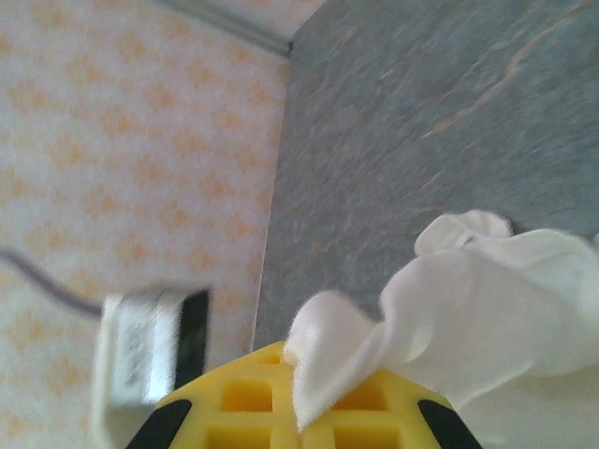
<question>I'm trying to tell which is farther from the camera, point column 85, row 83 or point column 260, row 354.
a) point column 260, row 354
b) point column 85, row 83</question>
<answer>b</answer>
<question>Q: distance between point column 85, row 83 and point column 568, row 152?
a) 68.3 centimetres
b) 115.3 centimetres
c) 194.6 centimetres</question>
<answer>a</answer>
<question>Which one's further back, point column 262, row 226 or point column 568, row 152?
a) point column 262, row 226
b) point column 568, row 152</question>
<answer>a</answer>
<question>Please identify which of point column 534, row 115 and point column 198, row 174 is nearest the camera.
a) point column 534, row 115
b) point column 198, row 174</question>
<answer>a</answer>
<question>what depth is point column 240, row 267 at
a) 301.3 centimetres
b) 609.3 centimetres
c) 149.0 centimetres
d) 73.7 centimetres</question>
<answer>d</answer>
